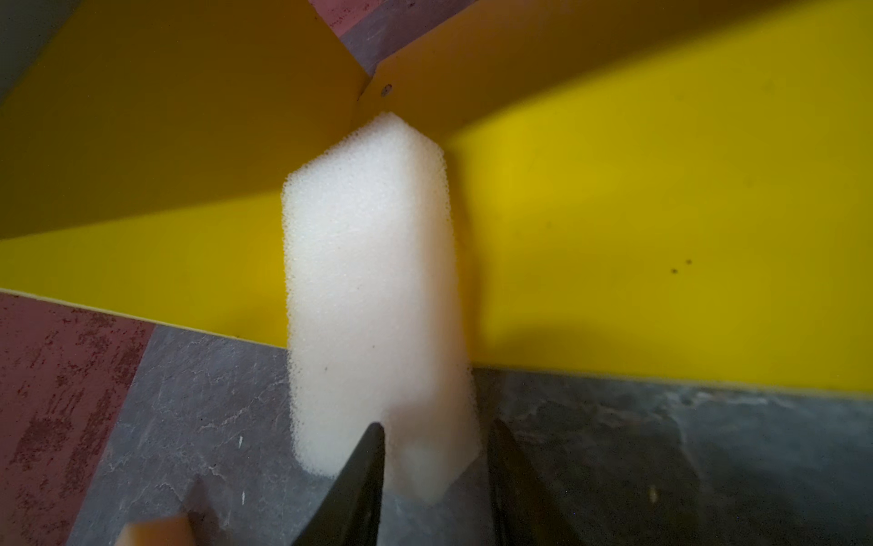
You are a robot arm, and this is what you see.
the cream rectangular foam sponge seen at column 377, row 355 position wrt fingertips: left: 1.8 cm, up: 0.8 cm, forward: 2.6 cm
